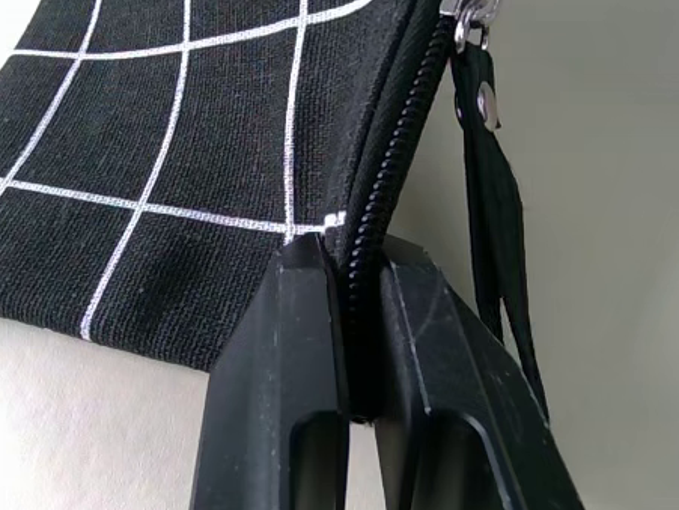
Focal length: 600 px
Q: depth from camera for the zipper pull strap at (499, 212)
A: 8.6 centimetres
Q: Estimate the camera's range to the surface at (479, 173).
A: 8.6 centimetres
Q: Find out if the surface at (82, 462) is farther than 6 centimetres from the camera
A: yep
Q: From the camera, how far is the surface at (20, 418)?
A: 12.9 centimetres
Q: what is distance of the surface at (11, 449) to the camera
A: 12.8 centimetres
